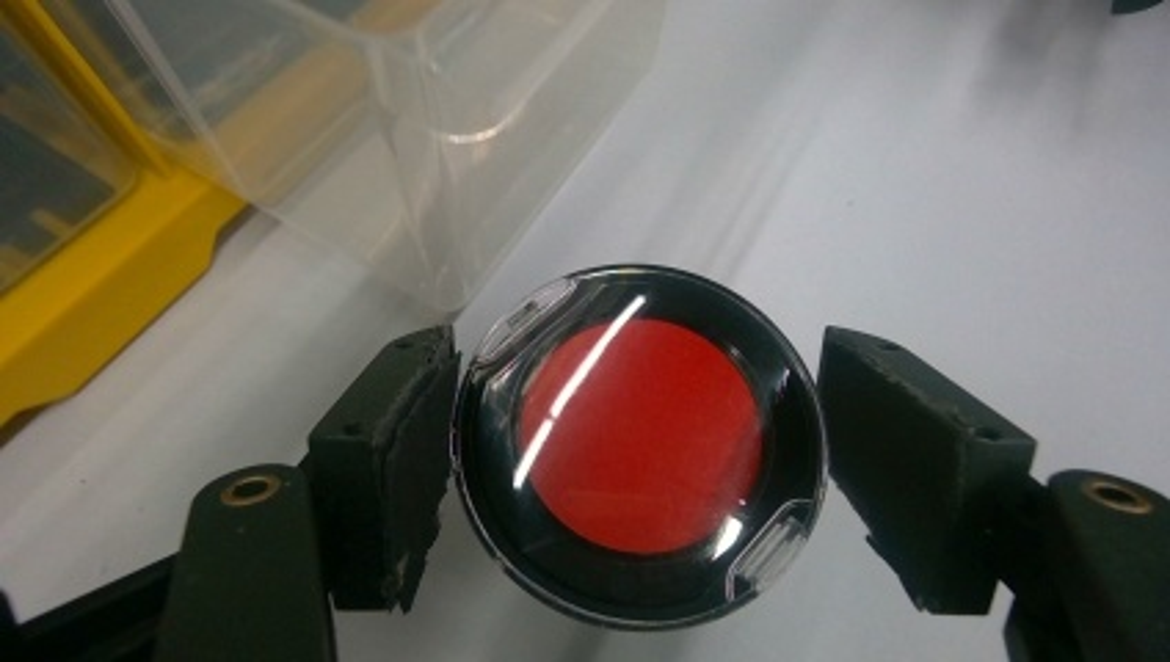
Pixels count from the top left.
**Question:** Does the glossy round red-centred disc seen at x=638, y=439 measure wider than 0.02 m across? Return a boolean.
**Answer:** True

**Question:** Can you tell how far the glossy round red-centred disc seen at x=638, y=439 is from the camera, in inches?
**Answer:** Approx. 3 in.

